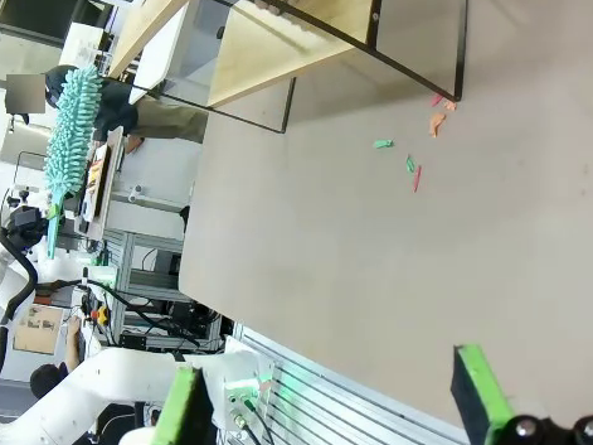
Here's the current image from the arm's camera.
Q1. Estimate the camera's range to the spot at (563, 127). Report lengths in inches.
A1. 15.7 inches

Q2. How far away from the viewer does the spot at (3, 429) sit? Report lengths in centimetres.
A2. 68.8 centimetres

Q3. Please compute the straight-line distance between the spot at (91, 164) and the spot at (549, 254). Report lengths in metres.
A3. 2.477 metres

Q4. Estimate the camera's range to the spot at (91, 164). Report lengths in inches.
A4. 94.2 inches

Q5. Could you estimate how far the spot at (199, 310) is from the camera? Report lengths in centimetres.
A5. 252.1 centimetres

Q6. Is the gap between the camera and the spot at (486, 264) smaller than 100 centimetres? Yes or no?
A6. yes

